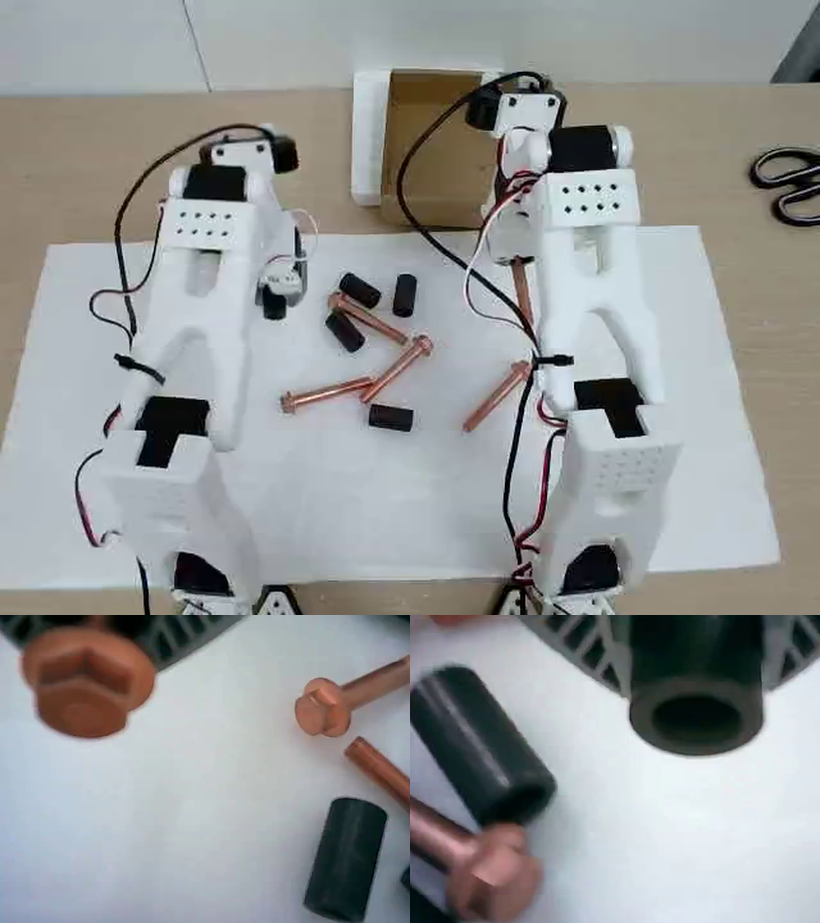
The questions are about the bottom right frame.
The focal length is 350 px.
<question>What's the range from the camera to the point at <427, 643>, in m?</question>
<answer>Roughly 0.148 m.</answer>
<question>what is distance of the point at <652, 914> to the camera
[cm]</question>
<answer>About 24.4 cm from the camera.</answer>
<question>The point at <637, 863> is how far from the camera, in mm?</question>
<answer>It's roughly 217 mm from the lens.</answer>
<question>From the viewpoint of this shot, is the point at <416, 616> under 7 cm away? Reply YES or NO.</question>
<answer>NO</answer>
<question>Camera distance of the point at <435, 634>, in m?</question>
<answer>Estimated at 0.146 m.</answer>
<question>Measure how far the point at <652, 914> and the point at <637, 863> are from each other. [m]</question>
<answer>0.050 m or so.</answer>
